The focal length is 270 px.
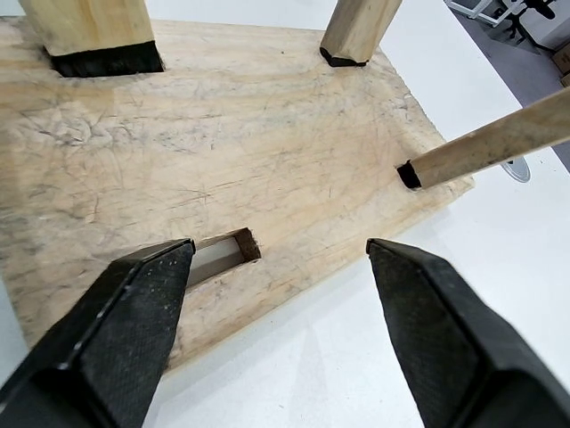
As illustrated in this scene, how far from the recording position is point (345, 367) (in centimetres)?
13.7

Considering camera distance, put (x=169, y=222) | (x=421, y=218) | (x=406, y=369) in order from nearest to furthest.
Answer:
1. (x=406, y=369)
2. (x=169, y=222)
3. (x=421, y=218)

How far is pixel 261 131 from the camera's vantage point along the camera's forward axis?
0.469 ft

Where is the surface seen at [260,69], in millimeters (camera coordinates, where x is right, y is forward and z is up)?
(-12, 160, 95)

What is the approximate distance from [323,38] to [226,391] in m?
0.228

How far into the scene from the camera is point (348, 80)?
0.193 m

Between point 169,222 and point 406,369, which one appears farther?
point 169,222

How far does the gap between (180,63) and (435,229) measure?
199mm

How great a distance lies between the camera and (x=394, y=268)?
0.263ft

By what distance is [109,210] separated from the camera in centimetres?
10.0

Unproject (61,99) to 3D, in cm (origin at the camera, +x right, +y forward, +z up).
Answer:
(-9.0, 11.0, 5.4)

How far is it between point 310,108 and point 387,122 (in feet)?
0.206

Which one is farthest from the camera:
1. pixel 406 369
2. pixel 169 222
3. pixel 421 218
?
pixel 421 218

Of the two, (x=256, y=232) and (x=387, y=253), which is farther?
(x=256, y=232)

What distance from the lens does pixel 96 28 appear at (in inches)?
4.63

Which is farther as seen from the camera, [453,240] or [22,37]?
[453,240]

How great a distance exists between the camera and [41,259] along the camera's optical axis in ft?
0.289

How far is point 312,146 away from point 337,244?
0.194 feet

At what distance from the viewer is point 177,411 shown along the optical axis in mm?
107

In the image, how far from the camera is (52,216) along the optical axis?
3.69 inches

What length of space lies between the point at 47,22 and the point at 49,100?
35mm

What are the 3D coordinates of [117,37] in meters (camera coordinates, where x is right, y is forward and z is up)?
(-0.073, 0.120, 0.086)

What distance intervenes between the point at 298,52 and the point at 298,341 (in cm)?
18.1
